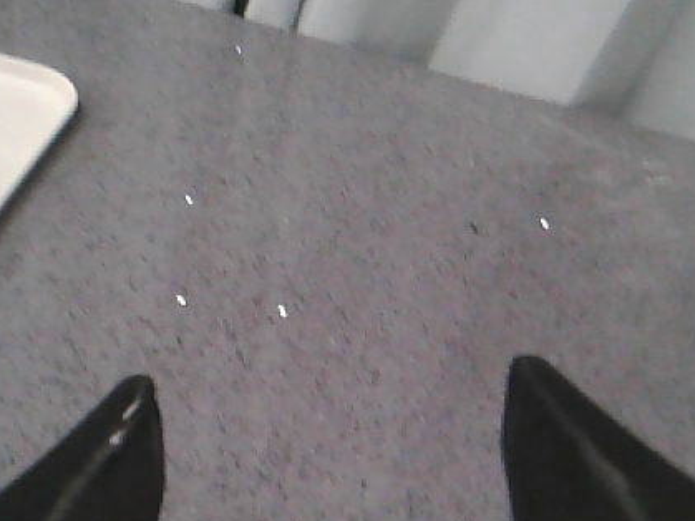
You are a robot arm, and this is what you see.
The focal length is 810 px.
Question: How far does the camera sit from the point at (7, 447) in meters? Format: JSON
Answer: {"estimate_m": 0.345}

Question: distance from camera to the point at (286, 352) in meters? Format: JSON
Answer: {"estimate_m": 0.416}

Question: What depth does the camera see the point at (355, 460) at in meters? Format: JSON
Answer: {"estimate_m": 0.383}

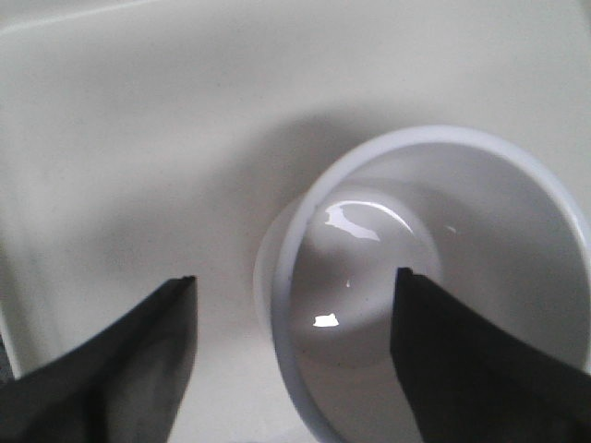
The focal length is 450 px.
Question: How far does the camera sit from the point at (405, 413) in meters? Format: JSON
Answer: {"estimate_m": 0.160}

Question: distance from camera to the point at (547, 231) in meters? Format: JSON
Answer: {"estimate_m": 0.136}

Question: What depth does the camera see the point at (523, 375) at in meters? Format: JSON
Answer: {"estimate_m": 0.071}

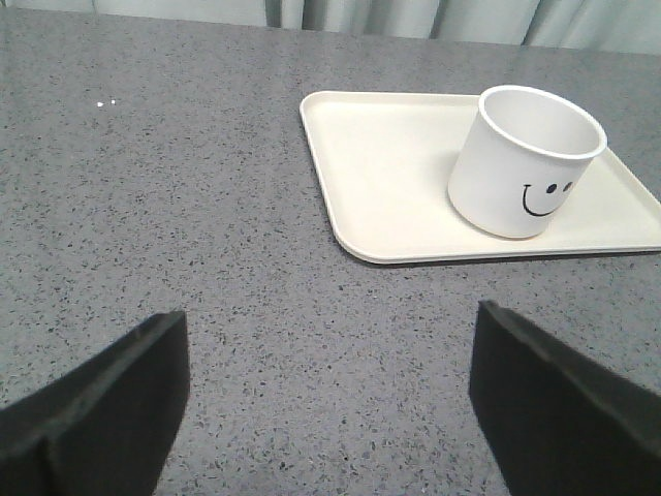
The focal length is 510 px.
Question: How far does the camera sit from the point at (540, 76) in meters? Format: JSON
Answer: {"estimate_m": 0.628}

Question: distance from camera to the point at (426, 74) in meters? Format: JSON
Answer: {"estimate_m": 0.585}

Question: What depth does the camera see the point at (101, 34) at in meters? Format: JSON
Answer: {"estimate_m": 0.531}

